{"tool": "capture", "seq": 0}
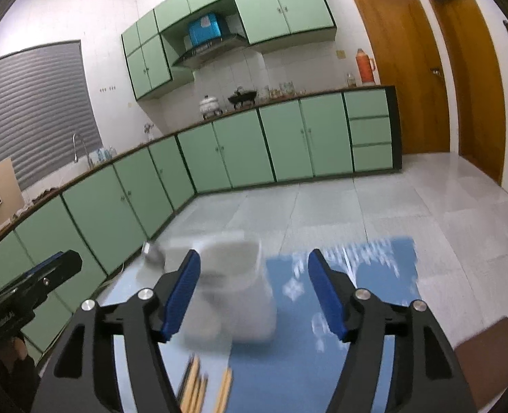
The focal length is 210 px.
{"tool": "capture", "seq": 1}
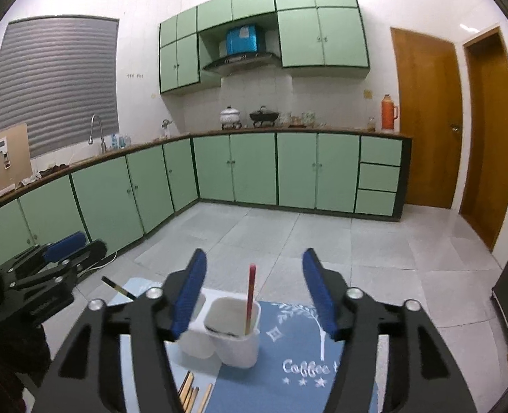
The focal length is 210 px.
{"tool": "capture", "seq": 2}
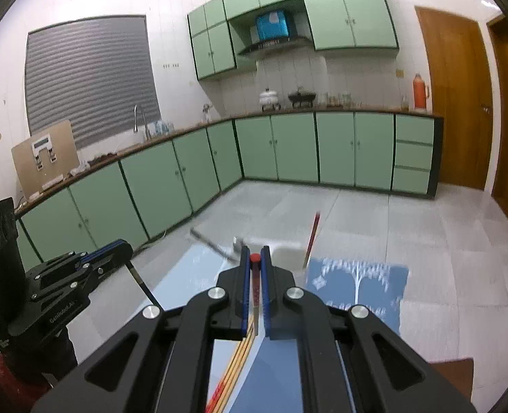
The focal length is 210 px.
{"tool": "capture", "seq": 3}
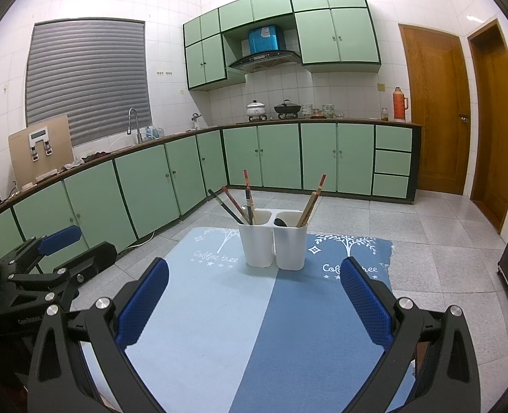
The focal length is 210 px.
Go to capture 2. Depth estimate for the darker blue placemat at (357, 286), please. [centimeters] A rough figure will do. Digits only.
41
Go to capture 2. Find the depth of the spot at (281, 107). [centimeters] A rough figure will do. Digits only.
227
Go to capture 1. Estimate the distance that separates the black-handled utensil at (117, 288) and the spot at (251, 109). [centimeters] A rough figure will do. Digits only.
240
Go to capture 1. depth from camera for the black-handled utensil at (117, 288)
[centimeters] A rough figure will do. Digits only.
21
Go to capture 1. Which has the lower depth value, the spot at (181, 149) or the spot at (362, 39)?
spot at (362, 39)
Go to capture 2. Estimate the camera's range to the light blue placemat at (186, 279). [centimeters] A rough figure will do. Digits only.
52
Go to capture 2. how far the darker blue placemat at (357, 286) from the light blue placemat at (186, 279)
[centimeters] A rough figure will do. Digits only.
43
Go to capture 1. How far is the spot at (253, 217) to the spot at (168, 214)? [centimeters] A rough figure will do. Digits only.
82
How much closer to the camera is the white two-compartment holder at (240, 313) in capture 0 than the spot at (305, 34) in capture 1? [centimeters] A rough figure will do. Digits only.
114
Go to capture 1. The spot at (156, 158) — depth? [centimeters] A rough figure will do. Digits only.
169
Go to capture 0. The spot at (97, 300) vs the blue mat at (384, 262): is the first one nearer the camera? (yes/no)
no
